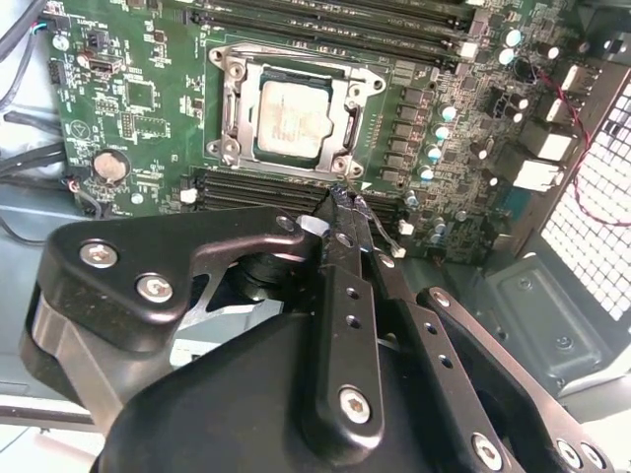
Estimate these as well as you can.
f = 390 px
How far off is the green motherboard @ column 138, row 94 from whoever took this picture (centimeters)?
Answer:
23.3 centimeters
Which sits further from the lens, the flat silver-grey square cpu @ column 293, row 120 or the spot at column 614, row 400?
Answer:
the flat silver-grey square cpu @ column 293, row 120
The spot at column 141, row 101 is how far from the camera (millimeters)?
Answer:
236 millimeters
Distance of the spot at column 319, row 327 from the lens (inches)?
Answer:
3.1 inches
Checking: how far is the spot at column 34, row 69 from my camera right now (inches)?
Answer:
9.4 inches
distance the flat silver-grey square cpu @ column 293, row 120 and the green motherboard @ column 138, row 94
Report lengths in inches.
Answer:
3.7 inches
